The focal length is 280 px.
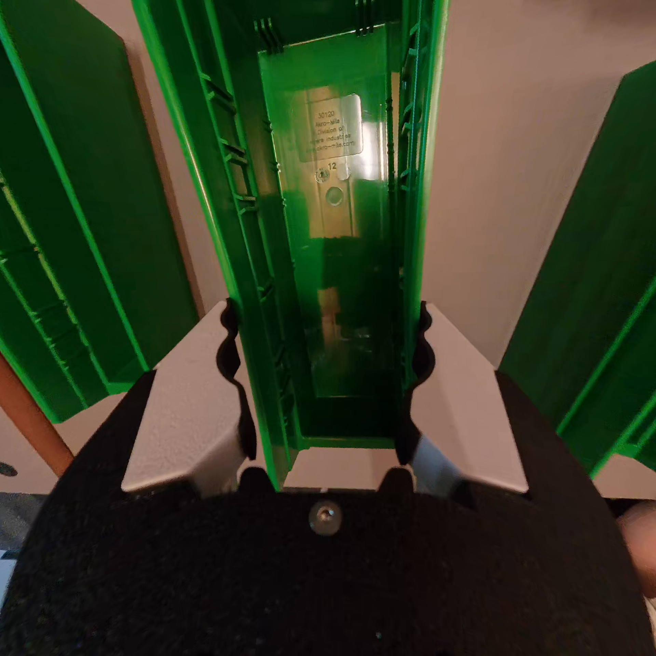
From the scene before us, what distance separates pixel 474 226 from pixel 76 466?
11.19 inches

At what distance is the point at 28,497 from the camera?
189.6cm

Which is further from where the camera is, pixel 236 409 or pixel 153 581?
pixel 236 409

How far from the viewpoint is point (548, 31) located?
181 millimetres

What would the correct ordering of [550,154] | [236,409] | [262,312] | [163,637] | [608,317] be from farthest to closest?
[550,154]
[608,317]
[262,312]
[236,409]
[163,637]

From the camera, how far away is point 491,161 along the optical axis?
21.7 cm

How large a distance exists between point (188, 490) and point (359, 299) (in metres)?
0.17

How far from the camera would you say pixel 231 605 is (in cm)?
4.0

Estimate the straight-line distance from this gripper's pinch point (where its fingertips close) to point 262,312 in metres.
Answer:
0.04

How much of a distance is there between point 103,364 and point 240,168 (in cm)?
24.5

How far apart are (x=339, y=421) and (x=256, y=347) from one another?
11.6cm

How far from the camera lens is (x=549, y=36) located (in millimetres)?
182

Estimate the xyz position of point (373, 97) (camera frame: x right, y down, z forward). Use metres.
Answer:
(0.027, -0.138, 0.165)

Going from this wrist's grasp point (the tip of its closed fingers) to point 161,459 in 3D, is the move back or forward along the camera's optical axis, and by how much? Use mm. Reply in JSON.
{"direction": "back", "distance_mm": 90}

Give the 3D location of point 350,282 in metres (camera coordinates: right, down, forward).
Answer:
(0.017, -0.035, 0.209)

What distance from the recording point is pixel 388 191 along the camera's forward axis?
180 mm

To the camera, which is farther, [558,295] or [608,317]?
[558,295]

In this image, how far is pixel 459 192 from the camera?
0.23m

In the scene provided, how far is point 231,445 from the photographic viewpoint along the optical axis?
6.7 cm

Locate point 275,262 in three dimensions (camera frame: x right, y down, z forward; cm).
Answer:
(-3.4, -4.2, 17.6)

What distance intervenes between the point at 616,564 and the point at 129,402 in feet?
0.36

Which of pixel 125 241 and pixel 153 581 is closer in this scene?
pixel 153 581

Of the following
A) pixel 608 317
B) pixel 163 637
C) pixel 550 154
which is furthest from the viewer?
pixel 550 154

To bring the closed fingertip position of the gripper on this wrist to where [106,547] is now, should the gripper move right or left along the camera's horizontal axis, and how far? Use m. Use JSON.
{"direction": "left", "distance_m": 0.040}

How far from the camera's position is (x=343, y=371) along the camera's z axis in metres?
0.24

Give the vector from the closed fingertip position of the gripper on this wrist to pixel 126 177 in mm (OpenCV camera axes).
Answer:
(-138, -89, 36)

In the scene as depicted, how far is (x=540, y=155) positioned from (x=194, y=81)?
0.24 metres
